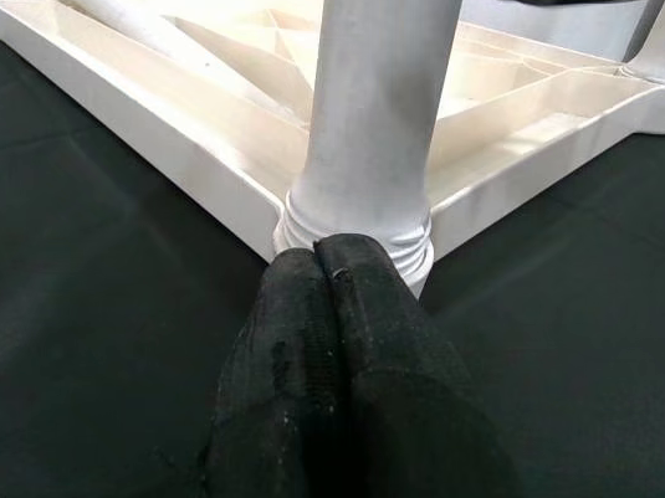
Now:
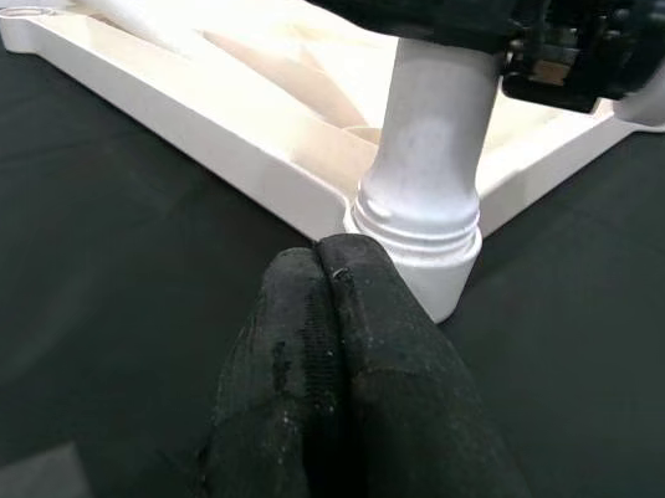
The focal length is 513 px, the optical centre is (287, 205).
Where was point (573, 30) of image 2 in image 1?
moved
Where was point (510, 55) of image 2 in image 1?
moved
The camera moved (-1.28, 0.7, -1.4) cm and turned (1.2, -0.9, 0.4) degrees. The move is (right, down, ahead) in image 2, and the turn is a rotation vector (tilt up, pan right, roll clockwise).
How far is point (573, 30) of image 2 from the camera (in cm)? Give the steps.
Match in image 1: it moved, so can't triangulate
Depth by eye ≈ 13.3 cm
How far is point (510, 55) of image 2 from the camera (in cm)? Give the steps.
Match in image 1: it moved, so can't triangulate
Depth by eye ≈ 14.9 cm
